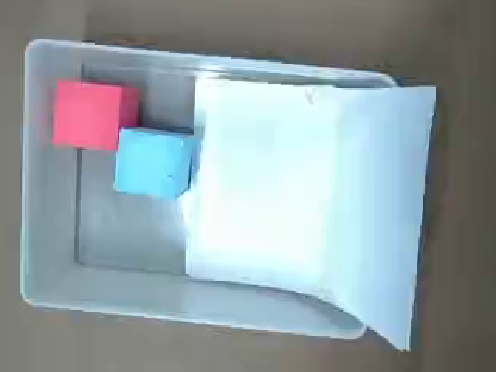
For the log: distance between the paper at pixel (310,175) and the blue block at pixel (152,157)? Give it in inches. approx. 6.4 inches
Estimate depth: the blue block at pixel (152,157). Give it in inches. approx. 22.4 inches
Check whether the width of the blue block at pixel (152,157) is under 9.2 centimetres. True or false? true
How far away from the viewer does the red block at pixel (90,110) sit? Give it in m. approx. 0.562 metres
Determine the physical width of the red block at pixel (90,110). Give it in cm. approx. 8.0 centimetres
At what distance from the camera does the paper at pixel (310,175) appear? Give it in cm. approx. 63.0 centimetres
